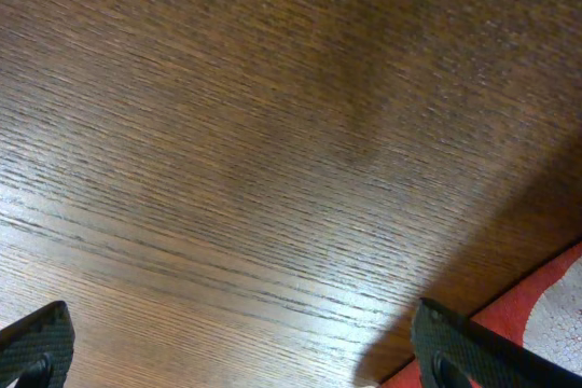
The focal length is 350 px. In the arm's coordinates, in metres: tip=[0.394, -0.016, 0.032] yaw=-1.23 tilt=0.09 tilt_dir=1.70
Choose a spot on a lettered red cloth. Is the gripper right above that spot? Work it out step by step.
Lettered red cloth: at (537, 316)
Going straight down, the gripper lands at: (251, 239)
Offset right in the picture ≈ 0.104 m
Offset up in the picture ≈ -0.020 m
Picture right, in the arm's axes = (cos(yaw), sin(yaw)) = (cos(-1.23), sin(-1.23)) = (0.334, -0.942)
Picture up, in the arm's axes = (-sin(yaw), cos(yaw)) = (0.942, 0.334)
Move = offset right × picture right + offset up × picture up = 0.104 × (0.334, -0.942) + (-0.020) × (0.942, 0.334) = (0.016, -0.105) m
New position = tip + move = (0.394, -0.016) + (0.016, -0.105) = (0.410, -0.121) m
Distance to move = √(0.016² + (-0.105)²) = 0.106 m
Lined up (within 0.02 m)? 0.106 ≥ 0.02, so no
